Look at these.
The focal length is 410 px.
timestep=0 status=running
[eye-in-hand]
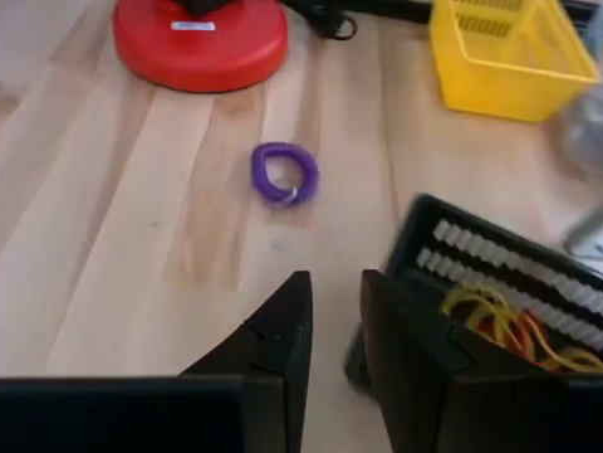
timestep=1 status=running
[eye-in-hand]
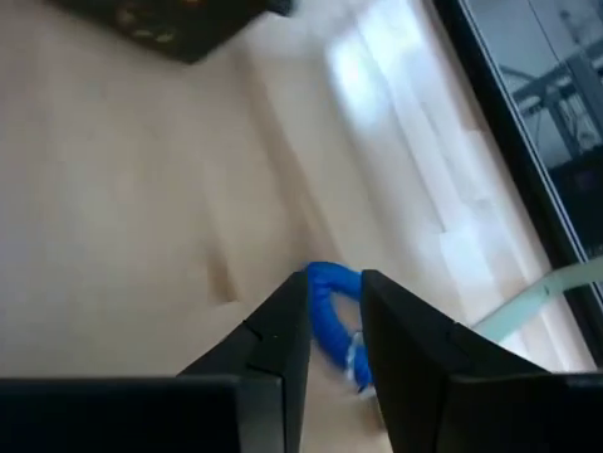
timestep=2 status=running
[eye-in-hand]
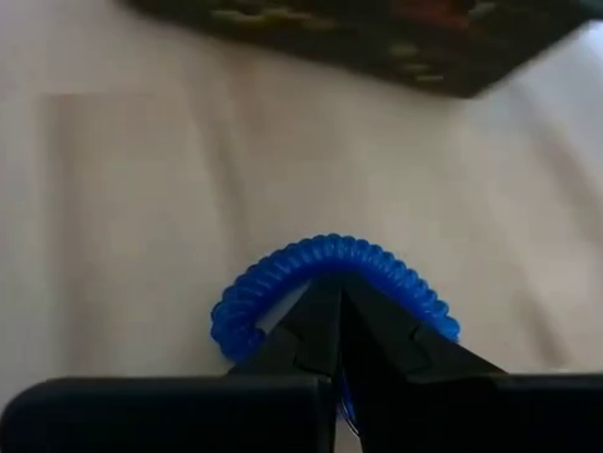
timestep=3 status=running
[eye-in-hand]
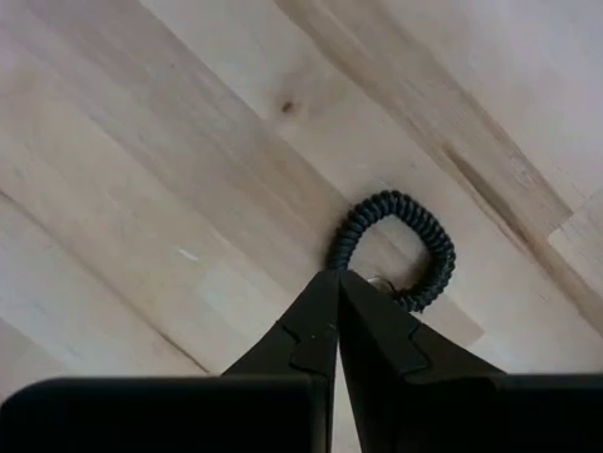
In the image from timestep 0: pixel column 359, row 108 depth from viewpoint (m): 0.338
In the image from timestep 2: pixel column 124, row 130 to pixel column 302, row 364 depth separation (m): 0.051
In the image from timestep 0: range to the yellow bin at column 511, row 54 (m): 0.412
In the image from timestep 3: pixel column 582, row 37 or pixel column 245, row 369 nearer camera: pixel column 245, row 369
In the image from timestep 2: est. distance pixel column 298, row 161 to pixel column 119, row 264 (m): 0.056
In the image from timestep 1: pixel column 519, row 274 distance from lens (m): 0.278
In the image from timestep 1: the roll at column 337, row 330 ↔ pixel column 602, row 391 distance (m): 0.124
